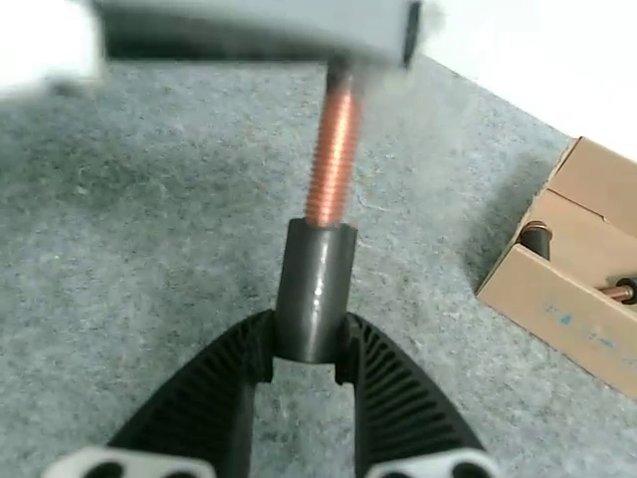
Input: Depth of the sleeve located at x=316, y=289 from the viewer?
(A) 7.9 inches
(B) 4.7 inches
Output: B
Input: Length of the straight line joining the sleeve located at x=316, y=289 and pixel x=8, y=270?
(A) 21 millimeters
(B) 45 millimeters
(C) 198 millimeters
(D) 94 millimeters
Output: C
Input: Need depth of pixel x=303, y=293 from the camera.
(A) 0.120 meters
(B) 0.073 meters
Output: A
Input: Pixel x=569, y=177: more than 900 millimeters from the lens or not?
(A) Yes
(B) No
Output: B
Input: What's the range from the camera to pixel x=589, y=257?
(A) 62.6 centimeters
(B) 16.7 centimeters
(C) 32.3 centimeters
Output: C
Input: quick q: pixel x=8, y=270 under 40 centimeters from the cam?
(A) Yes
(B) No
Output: A
